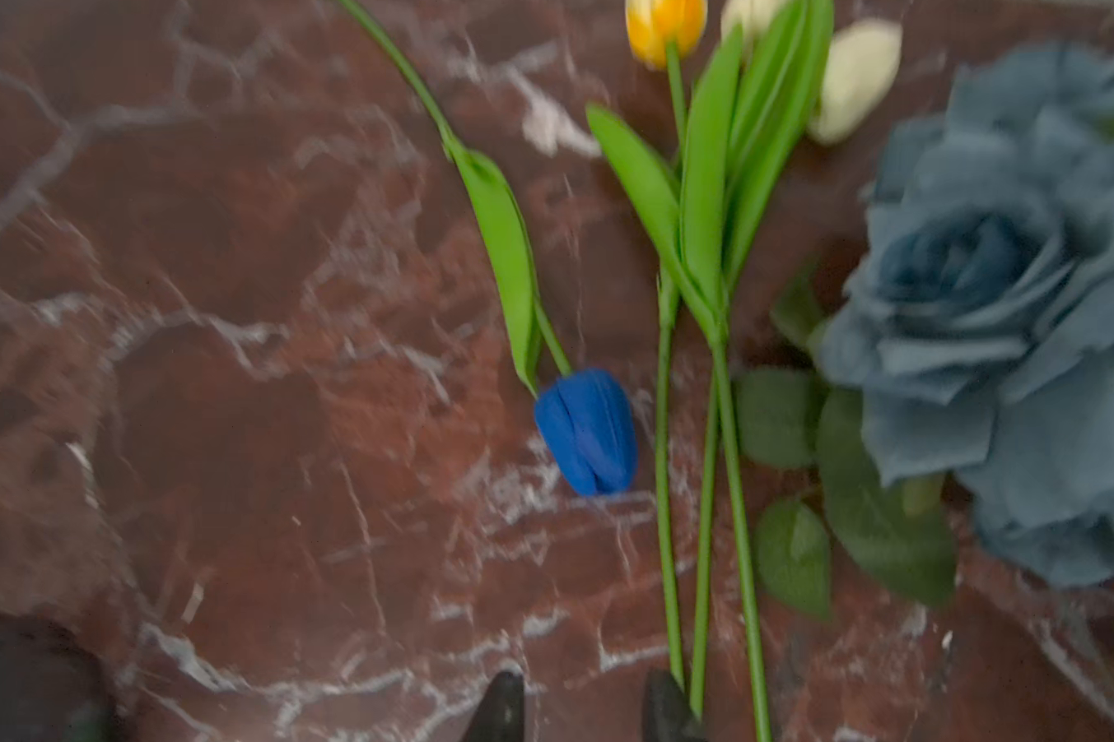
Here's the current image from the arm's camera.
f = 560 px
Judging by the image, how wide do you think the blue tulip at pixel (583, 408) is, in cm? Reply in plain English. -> I'd say 3.1 cm.
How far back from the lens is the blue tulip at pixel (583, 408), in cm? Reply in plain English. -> Somewhere near 19.9 cm.
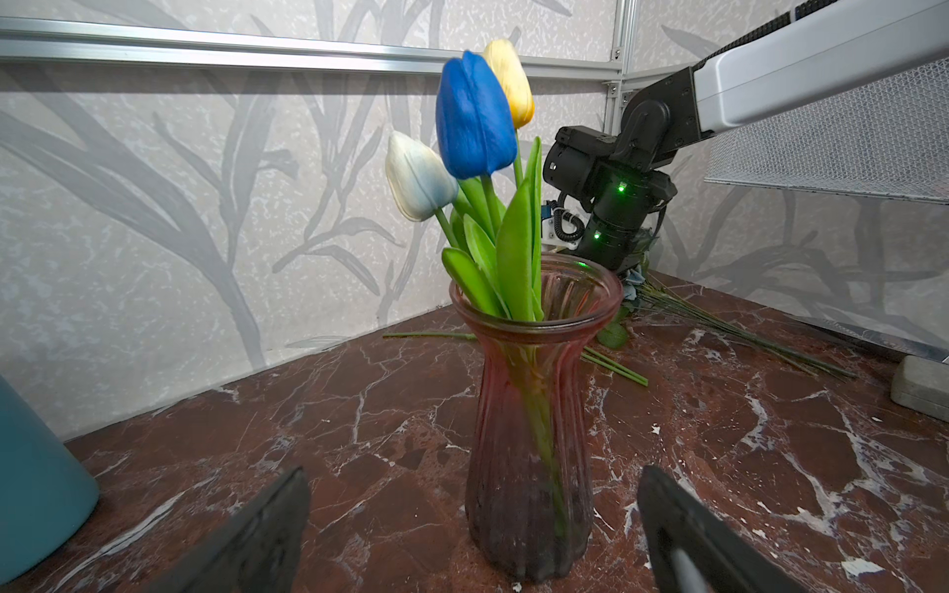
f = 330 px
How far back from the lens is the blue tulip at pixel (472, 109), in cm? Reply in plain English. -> Somewhere near 11.8 cm.
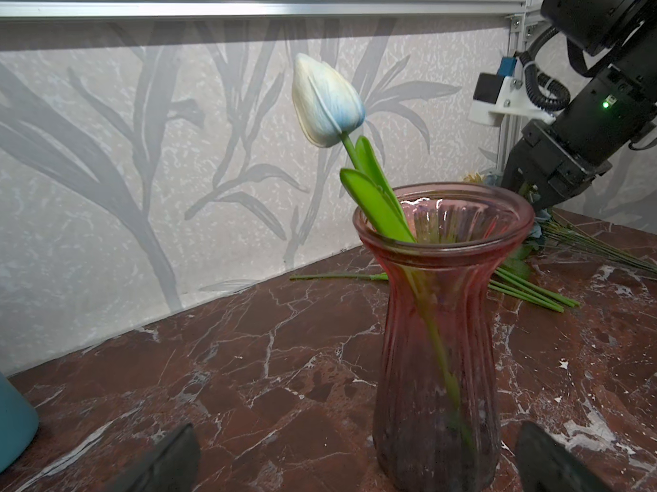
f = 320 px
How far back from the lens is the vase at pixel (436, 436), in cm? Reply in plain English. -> Somewhere near 21.8 cm.
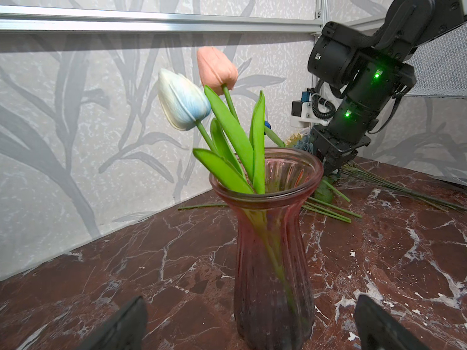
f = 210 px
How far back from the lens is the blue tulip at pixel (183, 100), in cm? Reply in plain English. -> Somewhere near 15.7 cm.
